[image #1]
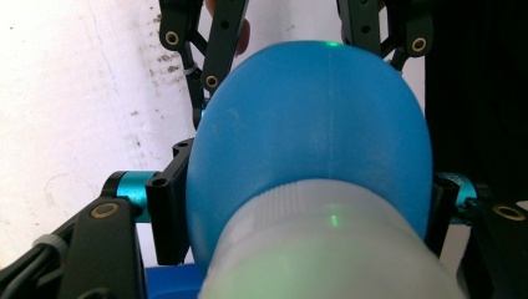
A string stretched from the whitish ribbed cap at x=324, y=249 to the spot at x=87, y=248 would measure fifty-seven millimetres.
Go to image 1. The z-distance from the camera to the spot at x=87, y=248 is sixty-six millimetres.
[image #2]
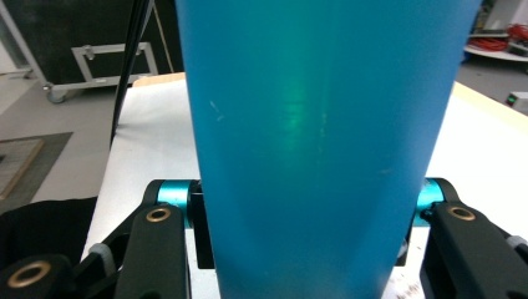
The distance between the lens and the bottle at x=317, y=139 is forty-six millimetres.
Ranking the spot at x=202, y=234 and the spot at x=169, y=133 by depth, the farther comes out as the spot at x=169, y=133.
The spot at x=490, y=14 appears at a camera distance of two thousand five hundred eight millimetres.
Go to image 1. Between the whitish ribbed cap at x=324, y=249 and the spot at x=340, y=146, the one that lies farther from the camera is the spot at x=340, y=146.
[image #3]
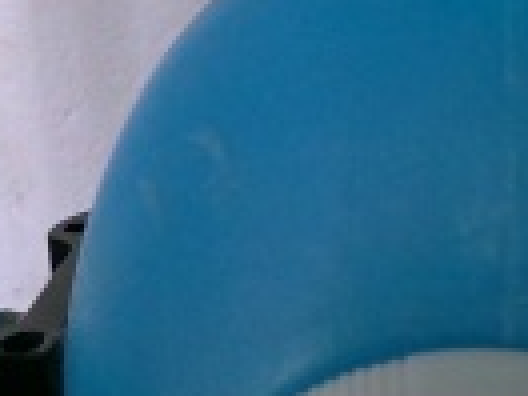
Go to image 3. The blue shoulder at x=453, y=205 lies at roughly seventy-six millimetres from the camera.
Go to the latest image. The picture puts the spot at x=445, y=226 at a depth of seventy-six millimetres.
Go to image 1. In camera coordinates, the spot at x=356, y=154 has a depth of seventy-six millimetres.
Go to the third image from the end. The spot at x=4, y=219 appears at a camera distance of three hundred nine millimetres.
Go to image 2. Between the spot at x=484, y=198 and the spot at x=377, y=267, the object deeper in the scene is the spot at x=484, y=198.
